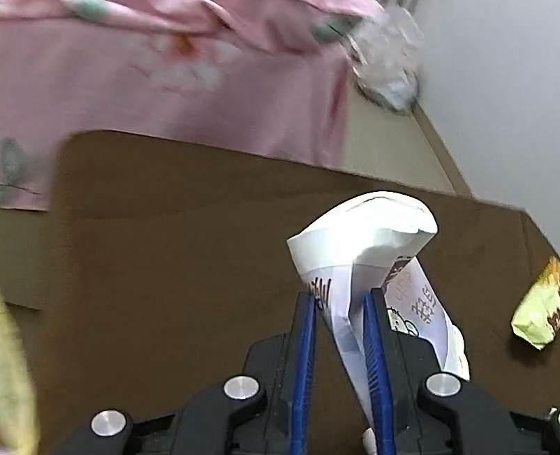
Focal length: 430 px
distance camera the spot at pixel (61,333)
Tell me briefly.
Around 21.4 centimetres.
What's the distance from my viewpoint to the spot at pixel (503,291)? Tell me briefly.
Looks like 37.3 centimetres.
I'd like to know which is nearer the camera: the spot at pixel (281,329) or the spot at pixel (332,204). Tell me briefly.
The spot at pixel (281,329) is closer to the camera.
